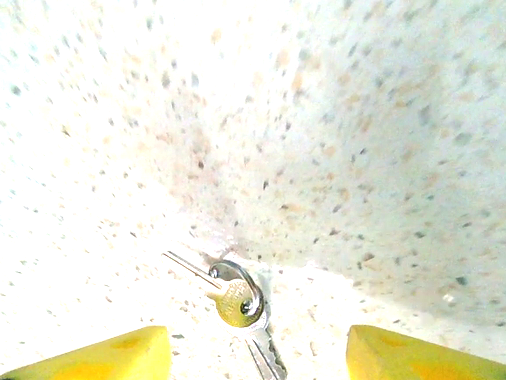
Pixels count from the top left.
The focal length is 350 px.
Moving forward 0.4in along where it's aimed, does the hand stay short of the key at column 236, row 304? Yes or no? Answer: yes
